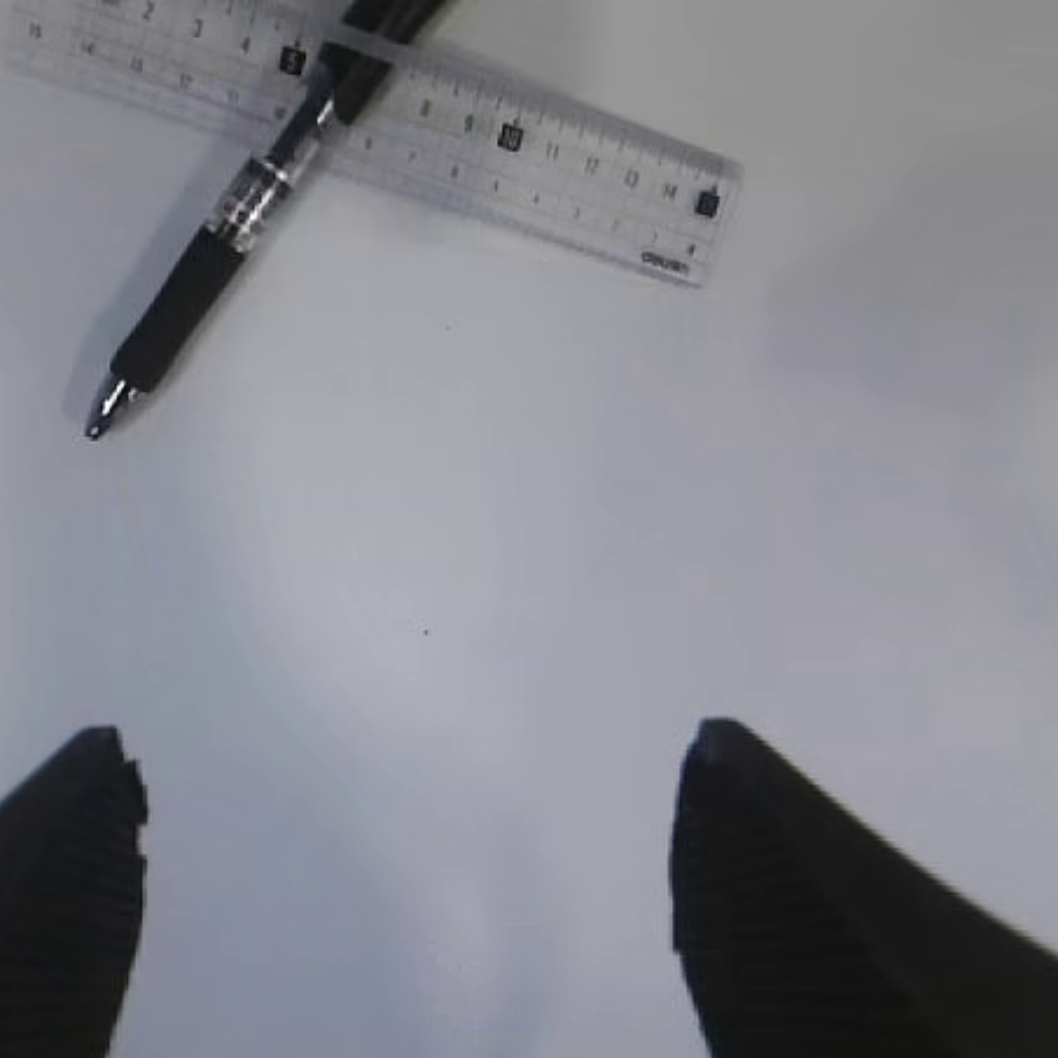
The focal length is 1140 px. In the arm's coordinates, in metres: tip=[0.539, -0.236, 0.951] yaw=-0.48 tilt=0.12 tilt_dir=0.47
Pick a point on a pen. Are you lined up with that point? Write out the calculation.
Pen: pixel (344, 80)
Going straight down, the gripper lands at: (343, 407)
Error right in the picture ≈ 0.001 m
Error up in the picture ≈ 0.072 m
Picture right, in the arm's axes = (cos(yaw), sin(yaw)) = (cos(-0.48), sin(-0.48)) = (0.887, -0.462)
Picture up, in the arm's axes = (-sin(yaw), cos(yaw)) = (0.462, 0.887)
Move = error right * picture right + error up * picture up = 0.001 * (0.887, -0.462) + 0.072 * (0.462, 0.887) = (0.034, 0.063) m
Target = tip + move = (0.539, -0.236) + (0.034, 0.063) = (0.573, -0.173) m
Length of the move = sqrt(0.034^2 + 0.063^2) = 0.072 m
Lined up (within 0.02 m)? 0.072 >= 0.02, so no
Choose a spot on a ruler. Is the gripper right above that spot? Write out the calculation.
Ruler: pixel (468, 138)
Going straight down, the gripper lands at: (343, 407)
Error right in the picture ≈ 0.029 m
Error up in the picture ≈ 0.060 m
Picture right, in the arm's axes = (cos(yaw), sin(yaw)) = (cos(-0.48), sin(-0.48)) = (0.887, -0.462)
Picture up, in the arm's axes = (-sin(yaw), cos(yaw)) = (0.462, 0.887)
Move = error right * picture right + error up * picture up = 0.029 * (0.887, -0.462) + 0.060 * (0.462, 0.887) = (0.053, 0.040) m
Target = tip + move = (0.539, -0.236) + (0.053, 0.040) = (0.592, -0.196) m
Length of the move = sqrt(0.053^2 + 0.040^2) = 0.066 m
Lined up (within 0.02 m)? 0.066 >= 0.02, so no
